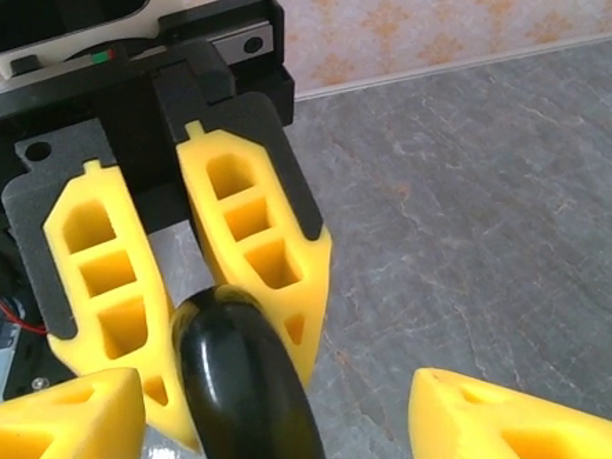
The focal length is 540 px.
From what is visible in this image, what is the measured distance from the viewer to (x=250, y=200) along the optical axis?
0.124 m

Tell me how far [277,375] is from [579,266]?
41.5 cm

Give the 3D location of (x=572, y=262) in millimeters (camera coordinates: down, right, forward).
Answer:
(26, 215, 449)

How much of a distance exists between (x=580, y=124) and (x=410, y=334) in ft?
0.958

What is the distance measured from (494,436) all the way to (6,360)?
1.640 feet

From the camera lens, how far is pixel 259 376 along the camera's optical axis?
9.4cm

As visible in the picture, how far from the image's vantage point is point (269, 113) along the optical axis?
0.129 metres

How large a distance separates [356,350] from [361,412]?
0.157 feet

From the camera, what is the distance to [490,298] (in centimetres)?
44.0

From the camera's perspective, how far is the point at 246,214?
126 mm

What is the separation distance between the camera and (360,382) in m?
0.411

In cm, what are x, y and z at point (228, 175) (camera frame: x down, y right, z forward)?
(-1.3, -1.9, 13.0)

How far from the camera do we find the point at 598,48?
617mm

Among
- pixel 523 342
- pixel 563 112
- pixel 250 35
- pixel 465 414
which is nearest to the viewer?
pixel 465 414

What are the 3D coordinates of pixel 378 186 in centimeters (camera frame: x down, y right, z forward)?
(-4.2, 7.0, 53.2)

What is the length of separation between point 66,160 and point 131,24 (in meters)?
0.044

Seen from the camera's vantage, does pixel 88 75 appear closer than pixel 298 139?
Yes

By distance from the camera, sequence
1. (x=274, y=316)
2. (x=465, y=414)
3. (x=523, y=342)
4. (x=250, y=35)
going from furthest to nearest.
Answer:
(x=523, y=342), (x=250, y=35), (x=274, y=316), (x=465, y=414)

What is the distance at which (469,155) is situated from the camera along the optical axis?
54.1 centimetres

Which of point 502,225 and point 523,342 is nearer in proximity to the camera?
point 523,342

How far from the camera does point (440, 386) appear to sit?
0.084 m

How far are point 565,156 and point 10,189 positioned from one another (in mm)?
516

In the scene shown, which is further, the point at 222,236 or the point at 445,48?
the point at 445,48
